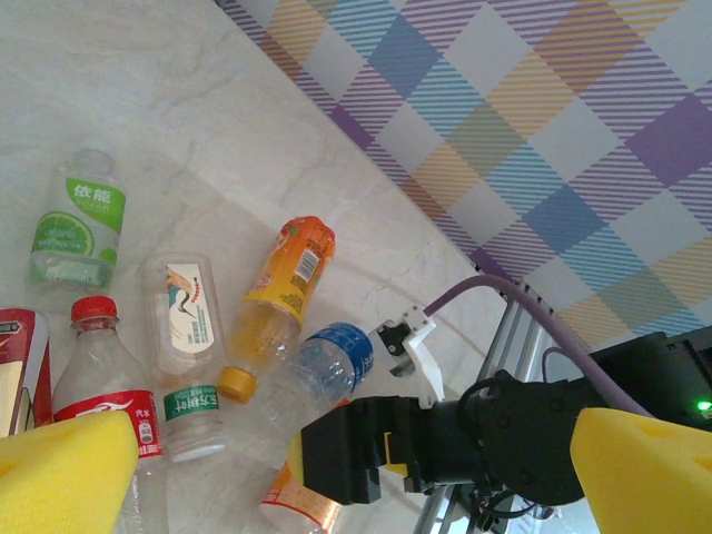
Question: To widen the gap between the orange juice bottle near (270, 314) and the red-labelled bottle near (102, 378), which way in the picture should the orange juice bottle near (270, 314) be slid, left or right?
(A) left
(B) right
Answer: B

Question: Turn this picture through a half turn: is the cap near (236, 384) then on the right or left of it?
(A) right
(B) left
Answer: A

Question: If the red-labelled bottle near (102, 378) got shoved away from the orange juice bottle near (270, 314), would it move to the right from the camera's view?
(A) no
(B) yes
Answer: A

Question: Is the cap near (236, 384) most distant from the right or left edge of the photo?
(A) left
(B) right
Answer: B

